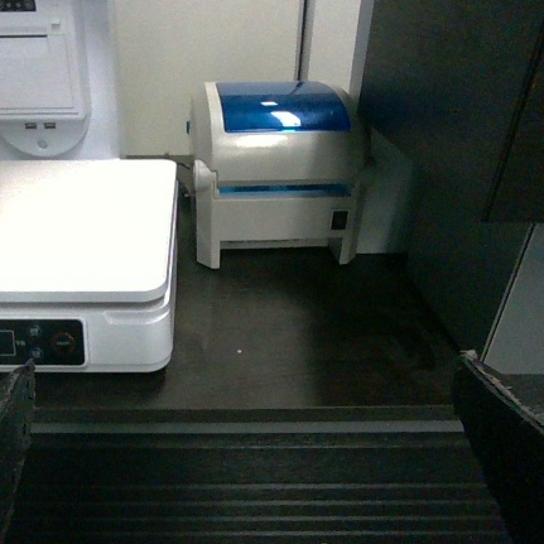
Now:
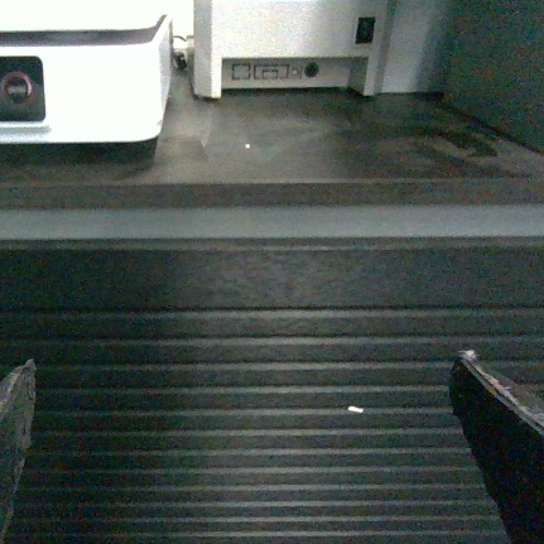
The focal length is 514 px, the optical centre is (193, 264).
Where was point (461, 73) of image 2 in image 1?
[417, 258]
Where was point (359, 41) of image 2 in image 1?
[334, 227]
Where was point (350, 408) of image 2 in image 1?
out of view
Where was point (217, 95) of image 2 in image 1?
[216, 266]
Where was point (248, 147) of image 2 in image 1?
[239, 352]
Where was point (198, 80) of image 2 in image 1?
[200, 251]
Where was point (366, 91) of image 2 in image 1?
[341, 260]
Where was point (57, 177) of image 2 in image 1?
[92, 399]
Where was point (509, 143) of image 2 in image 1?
[447, 347]
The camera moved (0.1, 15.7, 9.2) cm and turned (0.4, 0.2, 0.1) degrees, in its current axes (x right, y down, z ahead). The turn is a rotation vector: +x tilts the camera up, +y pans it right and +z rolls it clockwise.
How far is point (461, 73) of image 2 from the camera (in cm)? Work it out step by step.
Same point in image 1: (417, 258)
Lens distortion: small
Corrected for the turn = (417, 258) rotated by (-0.4, -0.2, -0.1) degrees = (415, 261)
Disparity in y = 261 - 73 = 188 px
Pixels from centre = 261 - 264 = -3 px
Depth = (focal length * move down - pixels from centre * move ahead) / disparity = (514 * 15.7 - (-3) * 9.2) / 188 = (8069.8 - (-27.6)) / 188 = 8097.4 / 188 = 43.1 cm
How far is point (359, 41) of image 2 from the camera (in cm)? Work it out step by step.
Same point in image 1: (334, 227)
Lens distortion: small
Corrected for the turn = (334, 227) rotated by (-0.4, -0.2, -0.1) degrees = (332, 230)
Disparity in y = 230 - 41 = 189 px
Pixels from centre = 230 - 264 = -34 px
Depth = (focal length * move down - pixels from centre * move ahead) / disparity = (514 * 15.7 - (-34) * 9.2) / 189 = (8069.8 - (-312.8)) / 189 = 8382.6 / 189 = 44.4 cm
